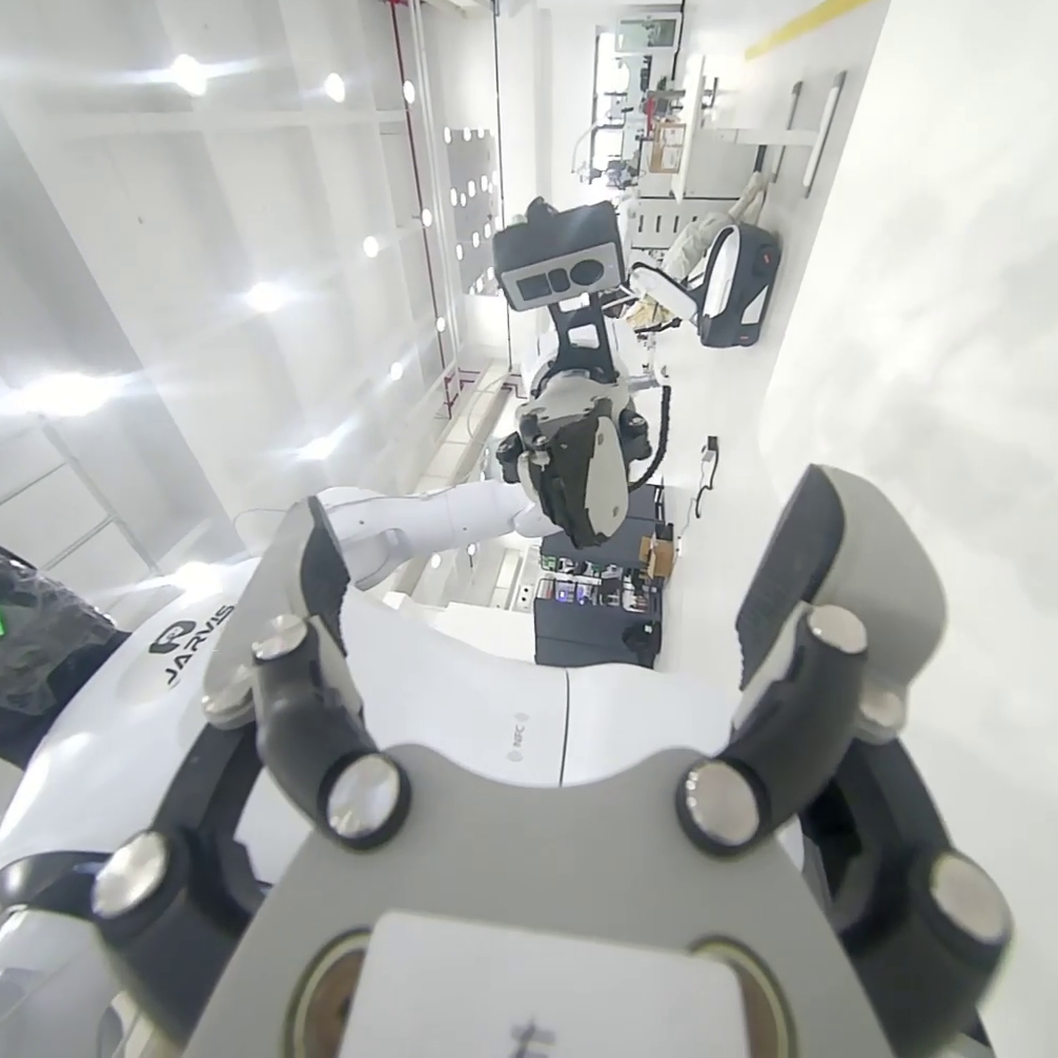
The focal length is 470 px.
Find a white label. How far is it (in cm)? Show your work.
Position in the image: (444, 987)
Edge pixels: (360, 984), (737, 984)
Size in pixels = 737 − 360 = 377 px
True size ≈ 3.7 cm
Depth = focal length × true size ÷ size in pixels = 470 × 3.7 ÷ 377 = 4.6 cm
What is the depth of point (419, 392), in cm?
698.3
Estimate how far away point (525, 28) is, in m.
5.96
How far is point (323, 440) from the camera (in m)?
5.51
